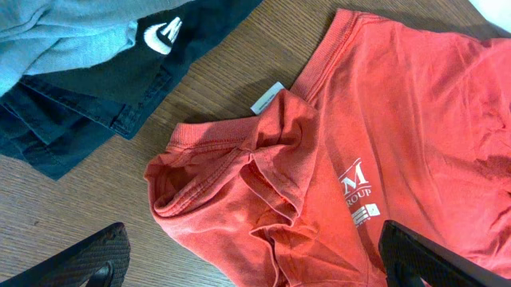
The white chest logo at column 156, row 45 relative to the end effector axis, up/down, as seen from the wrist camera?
From the hand camera's perspective, the white chest logo at column 156, row 45 is offset from the gripper centerline by 2.3 inches up.

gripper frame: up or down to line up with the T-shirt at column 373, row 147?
For pointing at the T-shirt at column 373, row 147, the required vertical shift in the end effector's frame is down.

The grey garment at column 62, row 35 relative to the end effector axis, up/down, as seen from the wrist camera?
From the hand camera's perspective, the grey garment at column 62, row 35 is offset from the gripper centerline by 2.6 inches up.

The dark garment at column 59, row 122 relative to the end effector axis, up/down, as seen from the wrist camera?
From the hand camera's perspective, the dark garment at column 59, row 122 is offset from the gripper centerline by 0.6 inches up.

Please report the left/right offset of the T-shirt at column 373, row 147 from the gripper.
The arm's lateral step to align the jaws with the T-shirt at column 373, row 147 is 4.6 inches right.

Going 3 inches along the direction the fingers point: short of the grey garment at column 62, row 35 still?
no

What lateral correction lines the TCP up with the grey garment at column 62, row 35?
Measured sideways from the fingers, the position of the grey garment at column 62, row 35 is 3.3 inches left.

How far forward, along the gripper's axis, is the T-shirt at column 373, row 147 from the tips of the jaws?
For the fingertips to be even with the T-shirt at column 373, row 147, the arm must advance 6.1 inches.

